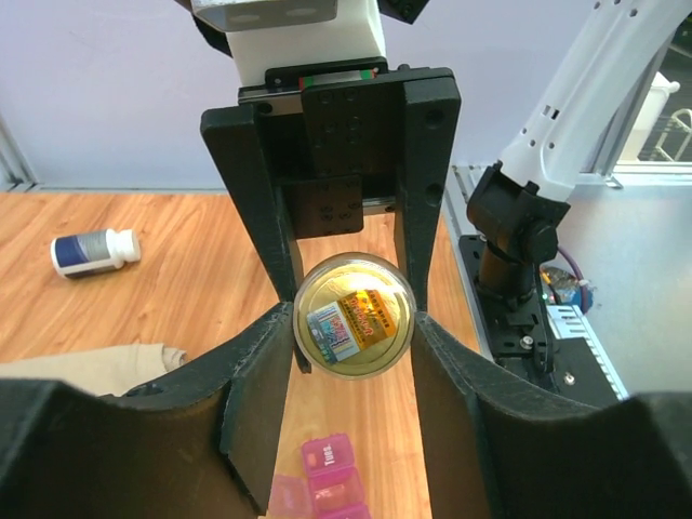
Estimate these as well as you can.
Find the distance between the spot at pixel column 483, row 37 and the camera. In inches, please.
around 24.1 inches
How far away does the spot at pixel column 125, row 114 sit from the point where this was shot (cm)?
around 68.5 centimeters
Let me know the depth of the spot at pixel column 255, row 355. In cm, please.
around 9.9 centimeters
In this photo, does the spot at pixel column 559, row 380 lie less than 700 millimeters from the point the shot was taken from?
yes
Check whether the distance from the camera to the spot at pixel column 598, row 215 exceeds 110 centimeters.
no
